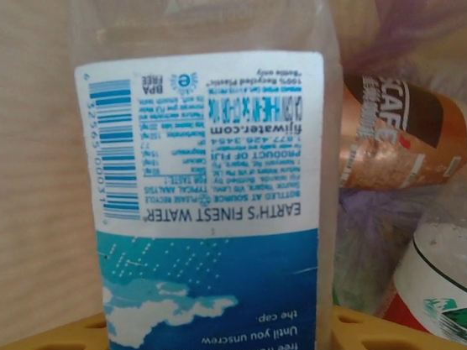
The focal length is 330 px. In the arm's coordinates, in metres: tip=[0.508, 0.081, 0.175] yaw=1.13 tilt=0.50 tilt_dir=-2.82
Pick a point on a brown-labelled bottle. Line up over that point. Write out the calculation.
Brown-labelled bottle: at (398, 134)
Spot straight below the gripper: (221, 318)
Offset right in the image ≈ 0.054 m
Offset up in the image ≈ 0.060 m
Image right, in the arm's axes = (cos(yaw), sin(yaw)) = (cos(1.13), sin(1.13)) = (0.427, 0.904)
Image up, in the arm's axes = (-sin(yaw), cos(yaw)) = (-0.904, 0.427)
Move = offset right · image right + offset up · image up = 0.054 · (0.427, 0.904) + 0.060 · (-0.904, 0.427) = (-0.031, 0.074) m
New position = tip + move = (0.508, 0.081) + (-0.031, 0.074) = (0.477, 0.155) m
Distance to move = √((-0.031)² + 0.074²) = 0.080 m
Lined up before the move (within 0.02 m)? 0.080 ≥ 0.02, so no
